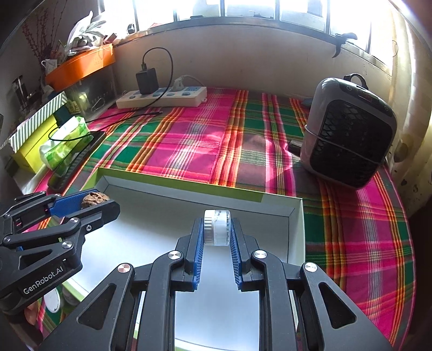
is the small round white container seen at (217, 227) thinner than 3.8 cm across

Yes.

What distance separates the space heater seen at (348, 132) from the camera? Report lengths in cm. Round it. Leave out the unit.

13

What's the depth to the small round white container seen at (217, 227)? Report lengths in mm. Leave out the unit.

105

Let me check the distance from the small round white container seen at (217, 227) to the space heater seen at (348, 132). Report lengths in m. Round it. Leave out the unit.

0.17

